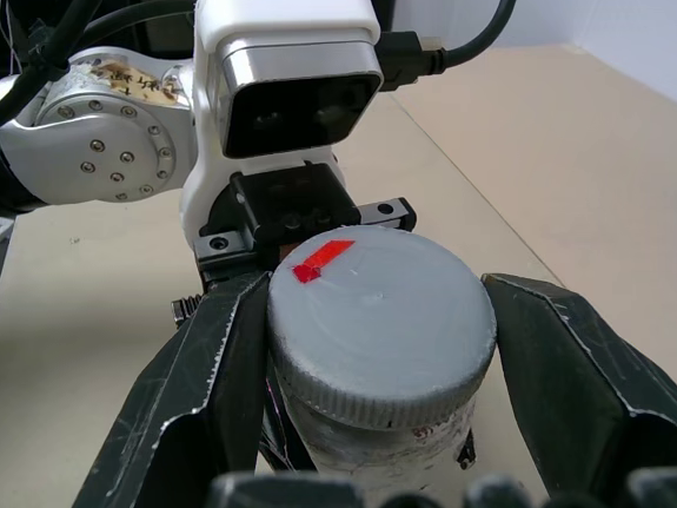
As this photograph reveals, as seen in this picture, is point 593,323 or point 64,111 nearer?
point 593,323

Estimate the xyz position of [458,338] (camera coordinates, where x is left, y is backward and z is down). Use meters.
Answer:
(-0.022, -0.088, 0.016)

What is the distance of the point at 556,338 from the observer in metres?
0.072

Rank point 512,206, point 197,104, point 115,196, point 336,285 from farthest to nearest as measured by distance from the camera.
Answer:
point 512,206 → point 115,196 → point 197,104 → point 336,285

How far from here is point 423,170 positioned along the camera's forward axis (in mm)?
444

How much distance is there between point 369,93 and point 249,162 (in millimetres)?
47

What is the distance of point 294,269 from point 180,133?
122mm

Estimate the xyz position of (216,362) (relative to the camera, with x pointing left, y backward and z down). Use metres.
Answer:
(0.017, -0.066, 0.015)

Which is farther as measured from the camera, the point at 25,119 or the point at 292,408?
the point at 25,119

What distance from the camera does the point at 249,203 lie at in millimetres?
145

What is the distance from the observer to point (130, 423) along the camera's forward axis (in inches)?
2.37

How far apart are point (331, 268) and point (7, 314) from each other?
0.968 feet

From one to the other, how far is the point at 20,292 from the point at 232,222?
23.8cm

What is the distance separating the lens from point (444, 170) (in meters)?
0.448

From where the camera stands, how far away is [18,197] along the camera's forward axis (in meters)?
0.207

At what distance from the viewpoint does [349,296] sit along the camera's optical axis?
0.307ft

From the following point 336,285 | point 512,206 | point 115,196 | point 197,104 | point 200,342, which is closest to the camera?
point 200,342

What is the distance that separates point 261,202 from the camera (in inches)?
5.77

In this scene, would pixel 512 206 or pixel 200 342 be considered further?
pixel 512 206

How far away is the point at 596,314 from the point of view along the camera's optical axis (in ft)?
0.240

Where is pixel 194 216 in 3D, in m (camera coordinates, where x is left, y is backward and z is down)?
(0.052, -0.169, -0.014)

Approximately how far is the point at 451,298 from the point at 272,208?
7.1cm
